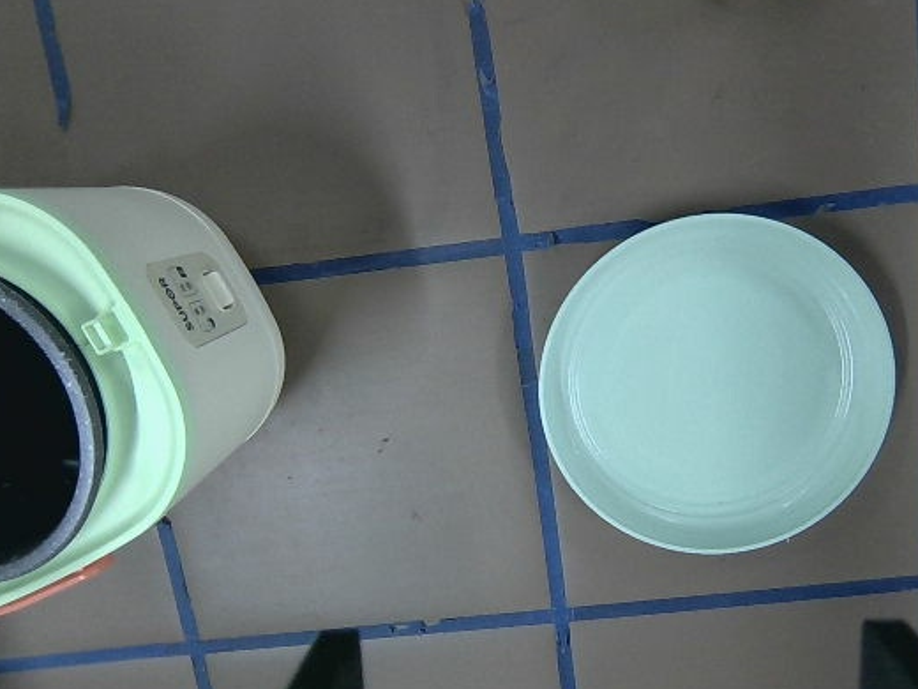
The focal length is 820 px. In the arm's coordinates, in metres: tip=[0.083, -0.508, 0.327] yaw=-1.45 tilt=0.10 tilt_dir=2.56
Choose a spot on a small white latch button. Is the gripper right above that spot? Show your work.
Small white latch button: at (218, 292)
Going straight down, the gripper lands at: (602, 353)
Gap right in the image ≈ -0.194 m
Gap up in the image ≈ 0.045 m
Image right, in the arm's axes = (cos(yaw), sin(yaw)) = (cos(-1.45), sin(-1.45)) = (0.121, -0.993)
Image up, in the arm's axes = (-sin(yaw), cos(yaw)) = (0.993, 0.121)
Move = gap right × image right + gap up × image up = -0.194 × (0.121, -0.993) + 0.045 × (0.993, 0.121) = (0.021, 0.198) m
Goal = tip + move = (0.083, -0.508) + (0.021, 0.198) = (0.104, -0.310) m
Distance to move = √(0.021² + 0.198²) = 0.199 m
Lined up (within 0.02 m)? 0.199 ≥ 0.02, so no
